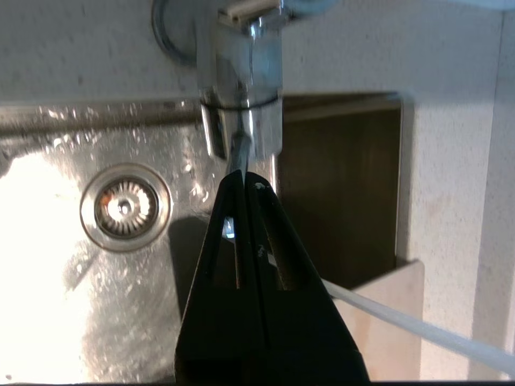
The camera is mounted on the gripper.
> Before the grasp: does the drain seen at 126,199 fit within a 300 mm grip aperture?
Yes
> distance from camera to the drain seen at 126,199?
18.1 in
